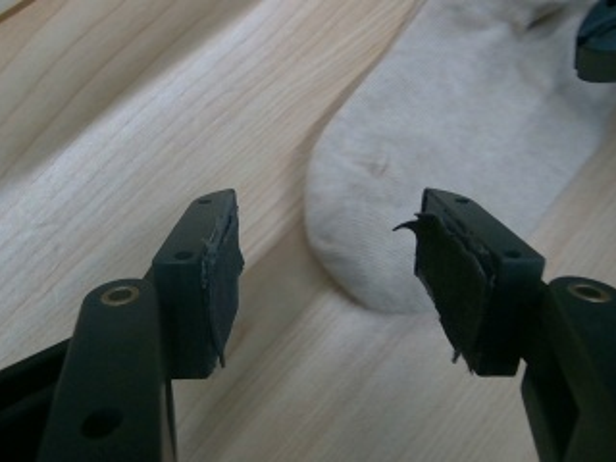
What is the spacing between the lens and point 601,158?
17.3cm

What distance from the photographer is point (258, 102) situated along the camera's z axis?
0.468 feet

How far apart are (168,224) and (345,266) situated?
0.195 ft

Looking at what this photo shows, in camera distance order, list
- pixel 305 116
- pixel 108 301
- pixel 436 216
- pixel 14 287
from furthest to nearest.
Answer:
pixel 305 116, pixel 14 287, pixel 436 216, pixel 108 301

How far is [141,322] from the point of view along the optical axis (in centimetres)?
6.5

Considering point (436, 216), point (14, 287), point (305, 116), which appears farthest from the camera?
point (305, 116)

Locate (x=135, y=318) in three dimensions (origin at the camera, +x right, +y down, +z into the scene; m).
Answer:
(-0.028, 0.014, 0.066)

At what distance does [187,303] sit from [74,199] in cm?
7.4

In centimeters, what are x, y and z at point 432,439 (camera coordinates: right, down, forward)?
(4.2, 7.1, 14.1)

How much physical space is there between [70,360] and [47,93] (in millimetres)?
105

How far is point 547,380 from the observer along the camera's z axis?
0.232 ft

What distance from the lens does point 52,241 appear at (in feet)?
0.403

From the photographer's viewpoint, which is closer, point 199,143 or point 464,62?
point 199,143

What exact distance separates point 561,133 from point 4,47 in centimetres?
20.2

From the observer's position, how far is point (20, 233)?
0.121 metres

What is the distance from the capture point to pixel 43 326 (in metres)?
0.120

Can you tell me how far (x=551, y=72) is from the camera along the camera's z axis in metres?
0.173

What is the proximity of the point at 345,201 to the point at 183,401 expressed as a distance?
8.2 centimetres

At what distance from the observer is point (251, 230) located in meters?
0.137

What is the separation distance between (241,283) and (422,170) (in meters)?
0.077

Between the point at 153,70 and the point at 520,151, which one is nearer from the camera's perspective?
the point at 153,70

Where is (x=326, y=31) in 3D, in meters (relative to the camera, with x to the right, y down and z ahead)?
(0.007, -0.073, 0.152)
